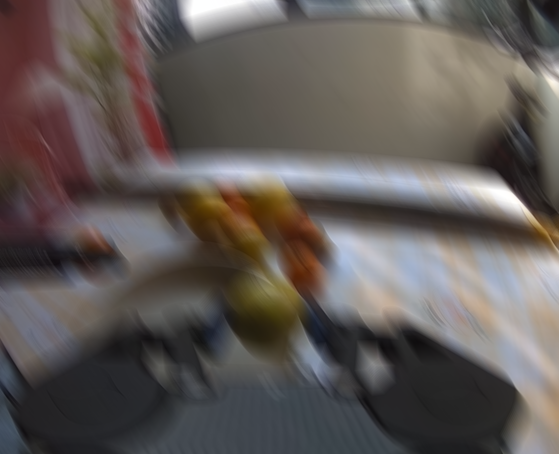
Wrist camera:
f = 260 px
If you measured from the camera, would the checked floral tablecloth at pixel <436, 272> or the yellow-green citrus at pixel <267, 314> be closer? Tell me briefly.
The yellow-green citrus sits closer.
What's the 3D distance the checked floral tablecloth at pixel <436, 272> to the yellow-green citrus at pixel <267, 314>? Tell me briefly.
Approximately 21.1 cm.
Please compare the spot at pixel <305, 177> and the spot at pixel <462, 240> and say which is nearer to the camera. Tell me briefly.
The spot at pixel <462, 240> is nearer the lens.
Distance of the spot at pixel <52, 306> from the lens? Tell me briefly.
Around 25.3 cm.
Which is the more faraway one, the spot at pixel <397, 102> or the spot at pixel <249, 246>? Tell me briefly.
The spot at pixel <397, 102> is more distant.
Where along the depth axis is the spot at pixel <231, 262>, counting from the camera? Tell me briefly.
It's about 24.8 cm away.
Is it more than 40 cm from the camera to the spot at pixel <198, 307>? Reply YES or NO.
NO.
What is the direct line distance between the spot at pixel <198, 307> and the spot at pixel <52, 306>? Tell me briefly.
~22.3 cm
